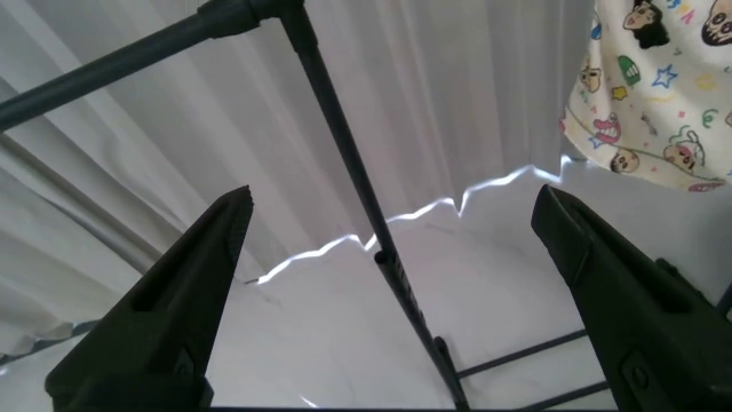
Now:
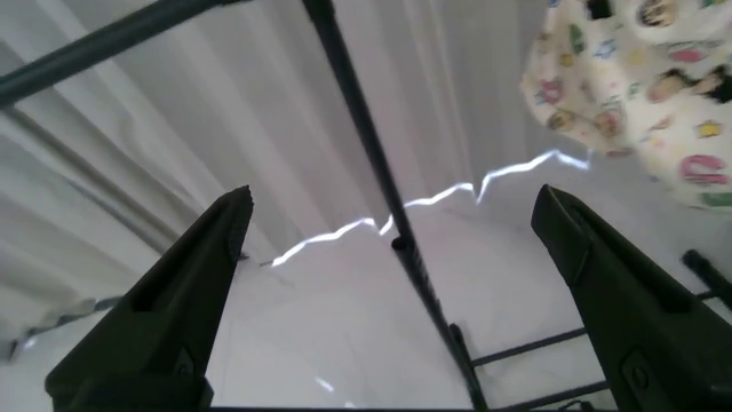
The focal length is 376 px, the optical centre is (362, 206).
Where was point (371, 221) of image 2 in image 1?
[355, 237]
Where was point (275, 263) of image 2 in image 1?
[260, 281]
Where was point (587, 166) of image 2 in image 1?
[560, 180]
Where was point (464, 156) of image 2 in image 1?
[445, 171]
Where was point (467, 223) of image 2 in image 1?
[449, 238]
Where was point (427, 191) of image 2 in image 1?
[409, 206]
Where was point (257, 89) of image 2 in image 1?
[242, 110]
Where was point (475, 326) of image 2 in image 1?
[459, 339]
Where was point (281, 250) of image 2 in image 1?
[267, 267]
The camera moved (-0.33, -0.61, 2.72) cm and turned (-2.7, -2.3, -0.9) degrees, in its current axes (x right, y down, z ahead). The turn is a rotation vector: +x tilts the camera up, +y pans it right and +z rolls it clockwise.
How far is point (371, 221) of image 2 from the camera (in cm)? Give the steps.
In image 1: (355, 237)
Lens distortion: small
Corrected for the turn = (355, 237) rotated by (2.7, 2.3, 0.9) degrees = (370, 219)
Parallax in y = 219 - 221 = -2 px, too small to triangulate
Depth: about 156.8 cm
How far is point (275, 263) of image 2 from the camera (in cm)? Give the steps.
In image 1: (260, 281)
Lens distortion: small
Corrected for the turn = (260, 281) rotated by (2.7, 2.3, 0.9) degrees = (276, 261)
Parallax in y = 261 - 263 = -2 px, too small to triangulate
Depth: about 160.9 cm
